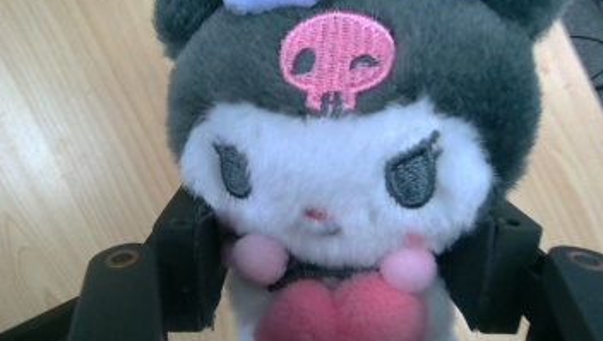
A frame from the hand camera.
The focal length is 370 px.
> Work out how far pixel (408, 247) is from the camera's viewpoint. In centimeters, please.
7.6 centimeters.
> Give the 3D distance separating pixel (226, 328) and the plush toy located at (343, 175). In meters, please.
0.284 meters.
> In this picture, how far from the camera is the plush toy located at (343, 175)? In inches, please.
2.7 inches.
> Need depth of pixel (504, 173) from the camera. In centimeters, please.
7.3 centimeters.
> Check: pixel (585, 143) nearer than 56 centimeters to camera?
Yes.
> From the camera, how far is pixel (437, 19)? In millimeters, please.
65 millimeters.
